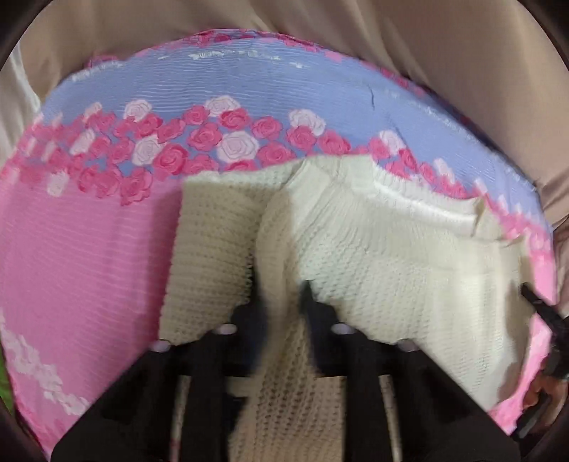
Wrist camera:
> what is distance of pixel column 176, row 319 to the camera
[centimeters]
10.0 cm.
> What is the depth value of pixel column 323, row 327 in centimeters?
8.4 cm.
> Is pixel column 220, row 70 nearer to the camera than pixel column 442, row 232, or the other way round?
Pixel column 442, row 232.
